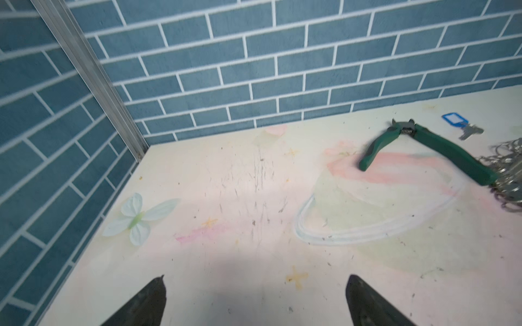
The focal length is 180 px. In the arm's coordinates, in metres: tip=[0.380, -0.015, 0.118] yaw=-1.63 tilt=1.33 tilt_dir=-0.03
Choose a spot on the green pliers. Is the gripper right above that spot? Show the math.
Green pliers: pixel (452, 150)
Spot straight below the gripper: below the picture
Error right in the picture ≈ 0.299 m
Error up in the picture ≈ 0.199 m
Picture right, in the arm's axes = (cos(yaw), sin(yaw)) = (cos(-1.63), sin(-1.63)) = (-0.059, -0.998)
Picture up, in the arm's axes = (-sin(yaw), cos(yaw)) = (0.998, -0.059)
Move = error right × picture right + error up × picture up = 0.299 × (-0.059, -0.998) + 0.199 × (0.998, -0.059) = (0.181, -0.310) m
New position = tip + move = (0.380, -0.015) + (0.181, -0.310) = (0.561, -0.325) m
Length of the move = √(0.181² + (-0.310)²) = 0.359 m
Lined up (within 0.02 m)? 0.359 ≥ 0.02, so no
